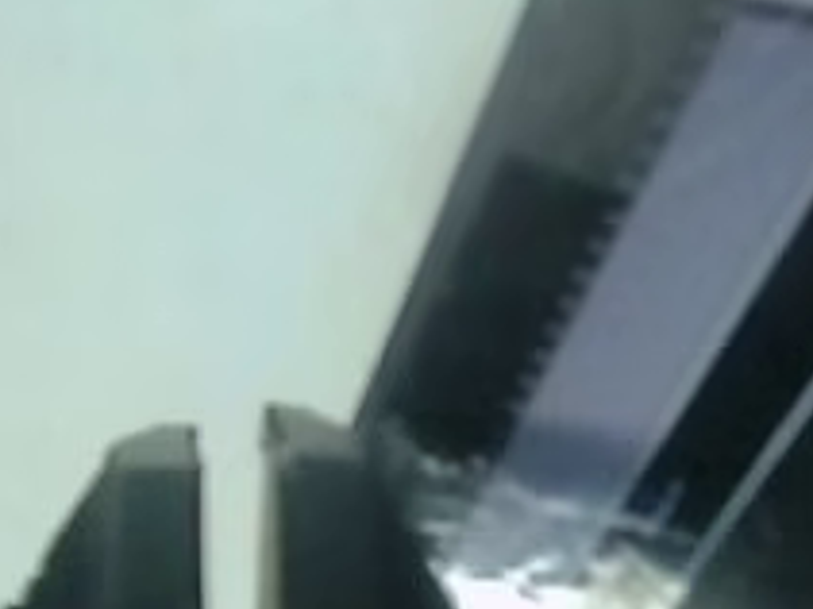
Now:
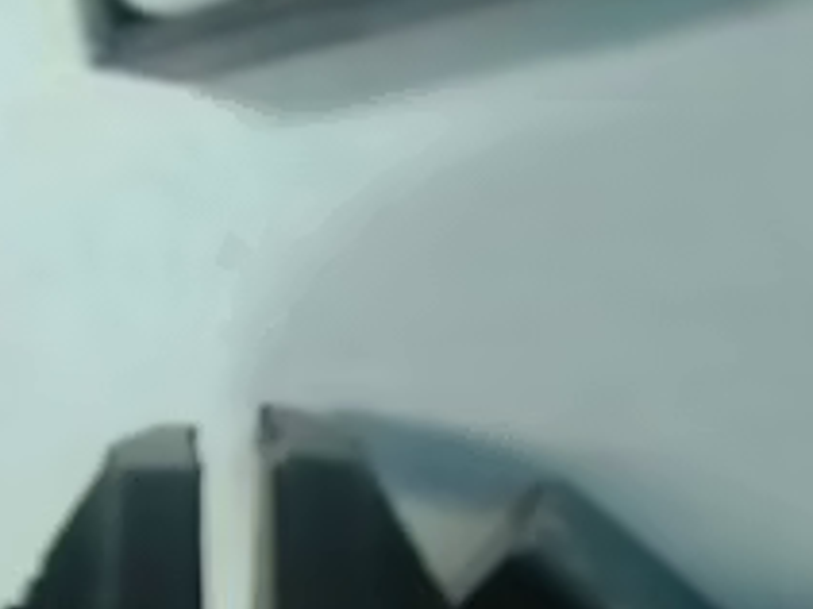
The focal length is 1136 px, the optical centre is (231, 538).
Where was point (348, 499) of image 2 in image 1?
on the gripper
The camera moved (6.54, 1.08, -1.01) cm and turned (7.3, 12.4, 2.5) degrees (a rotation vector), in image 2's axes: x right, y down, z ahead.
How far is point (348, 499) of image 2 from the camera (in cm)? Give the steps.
Match in image 1: it moves with the camera, so can't triangulate
Depth by eye ≈ 9.0 cm
